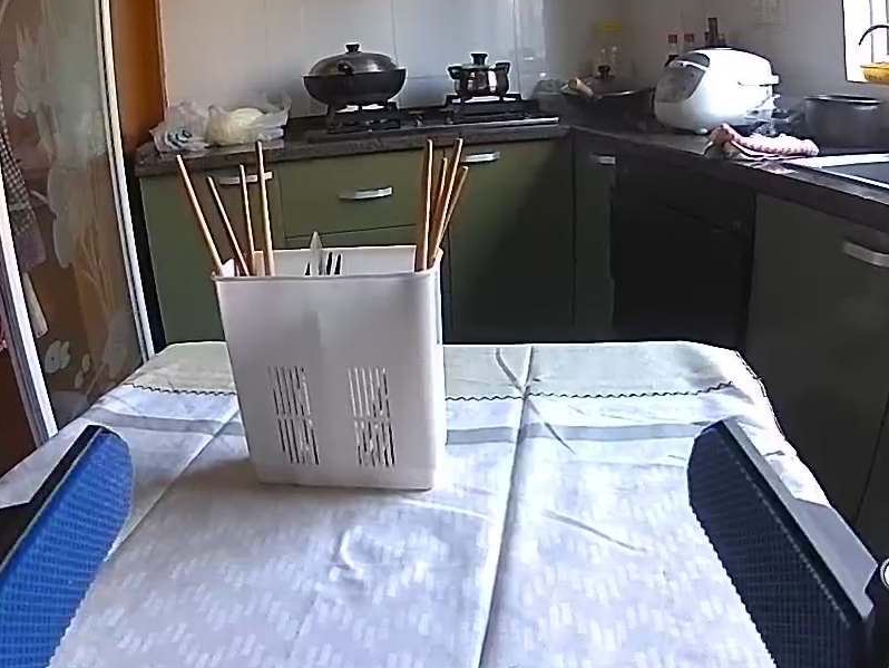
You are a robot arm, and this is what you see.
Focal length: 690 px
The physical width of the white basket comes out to 14.1 centimetres.
